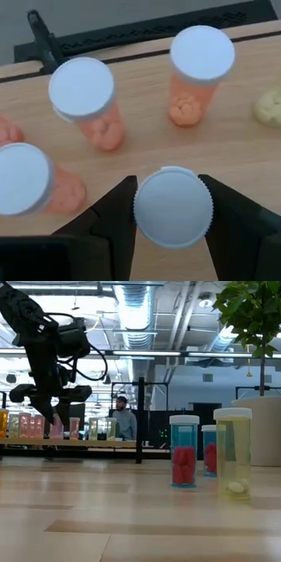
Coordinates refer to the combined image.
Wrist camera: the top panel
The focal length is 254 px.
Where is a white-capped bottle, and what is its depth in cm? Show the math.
Location: (173, 207)
Edge pixels: (151, 175), (195, 241)
Span in the image = √((195 - 151)² + (241 - 175)²) = 79 px
Real span ≈ 2.6 cm
Depth = focal length × real span / span in the image = 254 × 2.6 / 79 = 8.4 cm
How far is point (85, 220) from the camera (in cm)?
6.7
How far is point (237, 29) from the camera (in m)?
0.235
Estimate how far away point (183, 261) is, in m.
0.137
